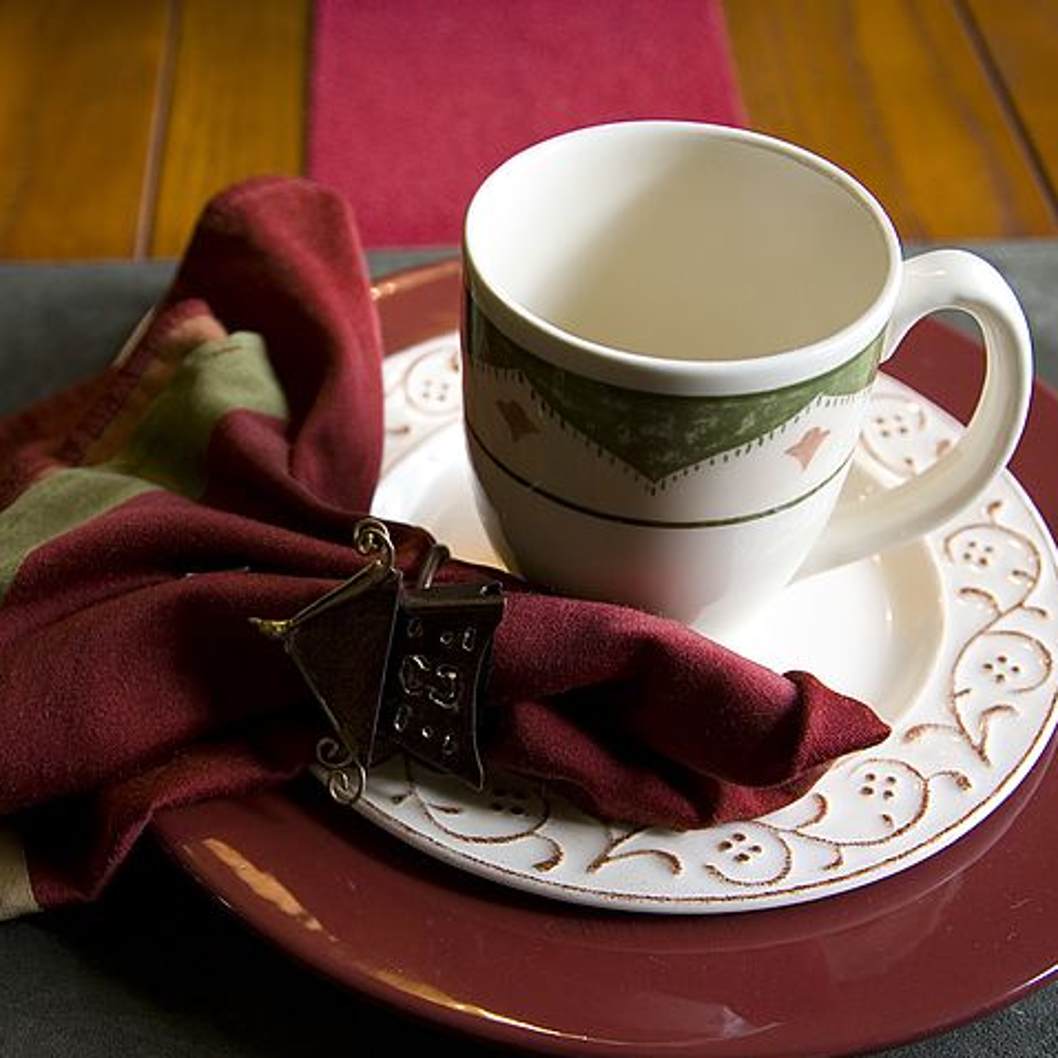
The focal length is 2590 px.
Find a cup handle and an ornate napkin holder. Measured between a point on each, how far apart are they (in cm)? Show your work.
Cup handle: at (979, 434), depth ≈ 58.5 cm
Ornate napkin holder: at (395, 665), depth ≈ 56.9 cm
Offset in the image plane ≈ 14.2 cm
Depth offset = 58.5 − 56.9 = 1.6 cm
Straight-line distance = √(offset in the image plane² + depth offset²) = √(14.2² + 1.6²) = 14.3 cm
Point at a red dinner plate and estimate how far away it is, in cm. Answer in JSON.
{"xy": [802, 946], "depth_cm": 55.9}
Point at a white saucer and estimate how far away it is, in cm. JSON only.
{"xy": [839, 627], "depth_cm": 62.4}
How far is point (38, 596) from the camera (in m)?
0.598
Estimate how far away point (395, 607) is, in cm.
56.5
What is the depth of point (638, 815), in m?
0.573
